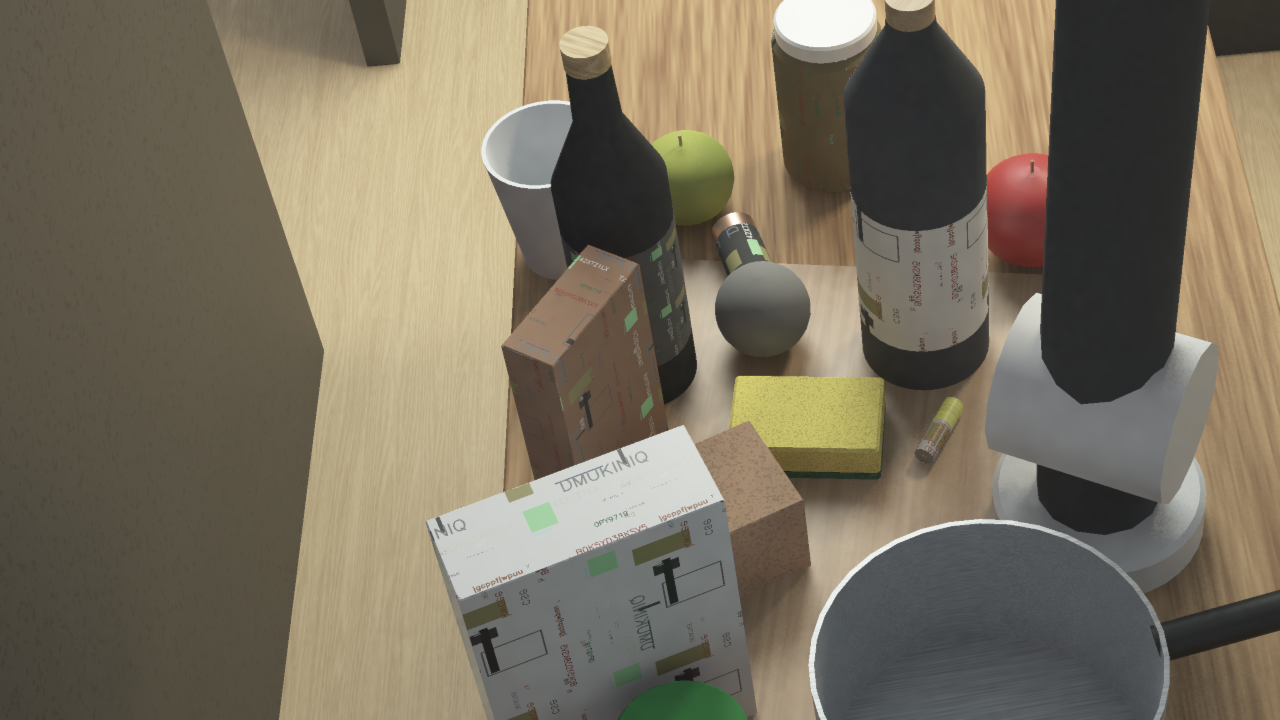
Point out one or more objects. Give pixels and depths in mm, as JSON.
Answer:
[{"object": "jar", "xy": [817, 83], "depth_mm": 1631}, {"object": "battery", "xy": [939, 430], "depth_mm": 1535}]

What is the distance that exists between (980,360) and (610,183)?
0.306 m

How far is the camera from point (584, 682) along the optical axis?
4.372ft

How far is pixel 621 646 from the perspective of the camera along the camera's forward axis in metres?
1.322

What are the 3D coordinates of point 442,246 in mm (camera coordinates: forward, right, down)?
(2624, -225, -129)

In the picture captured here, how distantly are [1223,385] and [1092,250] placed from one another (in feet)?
1.063

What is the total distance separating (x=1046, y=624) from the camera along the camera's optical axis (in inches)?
55.41

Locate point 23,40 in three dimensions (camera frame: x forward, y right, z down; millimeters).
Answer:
(1666, -446, -231)

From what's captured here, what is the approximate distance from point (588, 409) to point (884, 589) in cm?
22.0

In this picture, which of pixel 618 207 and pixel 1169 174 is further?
pixel 618 207

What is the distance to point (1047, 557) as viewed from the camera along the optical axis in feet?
4.462

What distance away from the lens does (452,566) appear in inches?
49.45

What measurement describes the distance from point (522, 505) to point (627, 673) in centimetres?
13.3

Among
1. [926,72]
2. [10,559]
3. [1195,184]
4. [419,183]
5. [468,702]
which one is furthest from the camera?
[419,183]

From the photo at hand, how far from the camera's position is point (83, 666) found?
1683mm

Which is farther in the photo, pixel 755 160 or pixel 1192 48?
pixel 755 160

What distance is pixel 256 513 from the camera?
2198 millimetres

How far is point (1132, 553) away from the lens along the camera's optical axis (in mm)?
1424
